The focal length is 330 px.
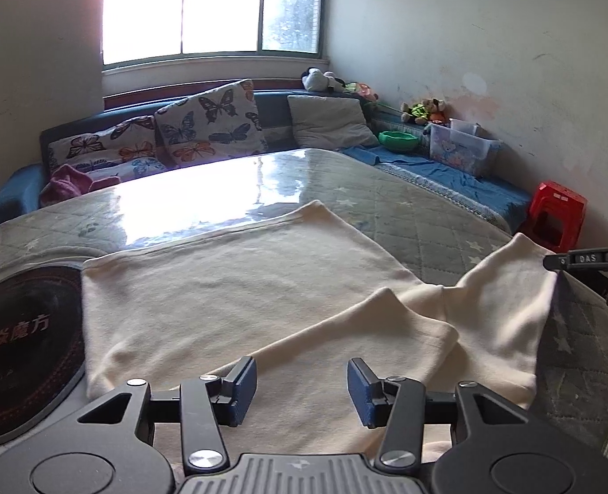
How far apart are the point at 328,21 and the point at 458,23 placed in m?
1.417

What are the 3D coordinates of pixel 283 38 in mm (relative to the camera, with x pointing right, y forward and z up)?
(-186, 2638, 1960)

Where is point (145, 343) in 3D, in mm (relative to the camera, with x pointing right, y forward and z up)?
(-112, 205, -65)

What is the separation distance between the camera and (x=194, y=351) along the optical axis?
203 mm

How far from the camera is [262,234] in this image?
347 millimetres

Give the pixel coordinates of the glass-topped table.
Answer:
(389,194)

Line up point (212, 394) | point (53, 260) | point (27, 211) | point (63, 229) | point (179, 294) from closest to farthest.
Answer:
1. point (212, 394)
2. point (179, 294)
3. point (53, 260)
4. point (63, 229)
5. point (27, 211)

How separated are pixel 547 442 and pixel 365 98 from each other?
265.4 cm

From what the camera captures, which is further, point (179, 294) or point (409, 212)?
point (409, 212)

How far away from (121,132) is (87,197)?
126.8cm

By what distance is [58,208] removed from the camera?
0.431 meters

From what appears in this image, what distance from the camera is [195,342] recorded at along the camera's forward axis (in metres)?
0.210

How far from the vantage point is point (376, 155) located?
1839 millimetres

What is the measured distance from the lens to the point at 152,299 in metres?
0.247

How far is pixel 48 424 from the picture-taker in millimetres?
142

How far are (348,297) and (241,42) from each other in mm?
2931

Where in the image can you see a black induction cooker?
[13, 345]

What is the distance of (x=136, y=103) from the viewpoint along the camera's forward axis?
1.822 meters

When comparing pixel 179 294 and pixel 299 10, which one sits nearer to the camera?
pixel 179 294

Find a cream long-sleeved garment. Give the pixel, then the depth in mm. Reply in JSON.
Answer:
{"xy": [230, 292], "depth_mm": 260}
